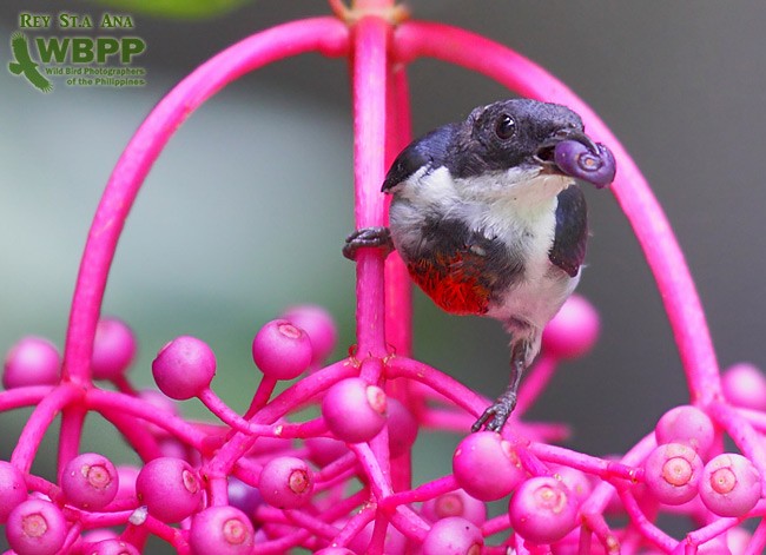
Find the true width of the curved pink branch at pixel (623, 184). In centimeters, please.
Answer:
about 0.6 centimetres
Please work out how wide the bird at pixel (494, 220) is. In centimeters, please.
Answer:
about 4.6 centimetres
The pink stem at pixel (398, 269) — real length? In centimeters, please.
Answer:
about 8.9 centimetres
